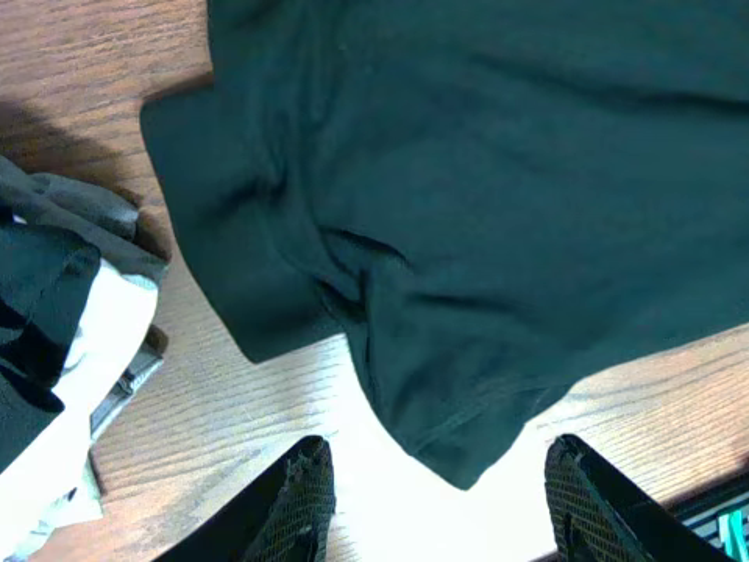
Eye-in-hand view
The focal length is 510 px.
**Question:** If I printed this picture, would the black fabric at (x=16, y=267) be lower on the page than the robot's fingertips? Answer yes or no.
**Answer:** No

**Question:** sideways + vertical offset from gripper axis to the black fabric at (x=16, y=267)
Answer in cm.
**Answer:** Left: 20.4 cm and down: 2.8 cm

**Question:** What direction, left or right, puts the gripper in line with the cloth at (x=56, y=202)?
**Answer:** Left

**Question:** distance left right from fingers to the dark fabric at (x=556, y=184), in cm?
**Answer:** Right: 7.7 cm

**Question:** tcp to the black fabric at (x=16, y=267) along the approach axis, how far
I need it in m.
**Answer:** Roughly 0.149 m

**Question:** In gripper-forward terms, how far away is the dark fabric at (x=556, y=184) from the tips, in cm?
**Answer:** Roughly 26.1 cm

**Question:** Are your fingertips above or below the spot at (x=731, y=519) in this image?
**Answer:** Above

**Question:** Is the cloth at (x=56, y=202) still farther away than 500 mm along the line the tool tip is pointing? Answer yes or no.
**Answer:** No

